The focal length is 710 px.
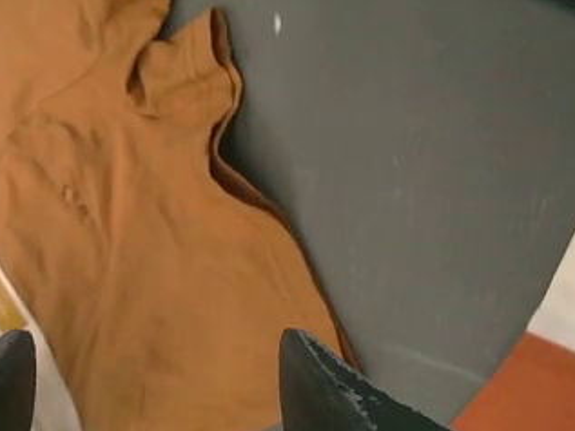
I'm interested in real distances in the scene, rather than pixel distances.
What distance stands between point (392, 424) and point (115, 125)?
0.918 ft

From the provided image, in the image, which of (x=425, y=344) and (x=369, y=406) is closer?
(x=369, y=406)

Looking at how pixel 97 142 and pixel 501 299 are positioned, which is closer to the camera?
pixel 501 299

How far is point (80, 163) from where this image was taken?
36.1cm

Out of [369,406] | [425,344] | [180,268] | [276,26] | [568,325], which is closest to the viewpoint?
[369,406]

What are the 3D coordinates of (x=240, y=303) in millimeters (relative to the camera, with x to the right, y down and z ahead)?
(-21, 39, 315)

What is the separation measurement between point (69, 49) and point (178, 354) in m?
0.167

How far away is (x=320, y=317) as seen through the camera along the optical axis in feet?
0.974

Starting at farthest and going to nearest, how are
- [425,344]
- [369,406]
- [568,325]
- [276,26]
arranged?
1. [276,26]
2. [425,344]
3. [568,325]
4. [369,406]

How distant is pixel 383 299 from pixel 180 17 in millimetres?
158

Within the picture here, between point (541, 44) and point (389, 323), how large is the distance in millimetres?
113

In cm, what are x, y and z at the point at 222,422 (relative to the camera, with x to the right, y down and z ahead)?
(-3.0, 9.6, 32.4)

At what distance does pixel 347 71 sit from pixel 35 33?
183 millimetres

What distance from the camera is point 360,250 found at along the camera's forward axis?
0.291 m

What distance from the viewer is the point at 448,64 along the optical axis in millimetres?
272

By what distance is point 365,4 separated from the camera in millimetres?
286

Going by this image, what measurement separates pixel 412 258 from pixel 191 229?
0.102m

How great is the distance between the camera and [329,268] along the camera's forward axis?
0.298 meters

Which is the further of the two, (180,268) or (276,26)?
(180,268)

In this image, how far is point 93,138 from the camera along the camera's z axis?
1.167 ft

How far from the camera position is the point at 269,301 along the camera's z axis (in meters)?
0.308

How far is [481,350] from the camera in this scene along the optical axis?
0.269 metres

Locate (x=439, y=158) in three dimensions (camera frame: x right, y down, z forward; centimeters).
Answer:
(5.5, -2.1, 27.4)
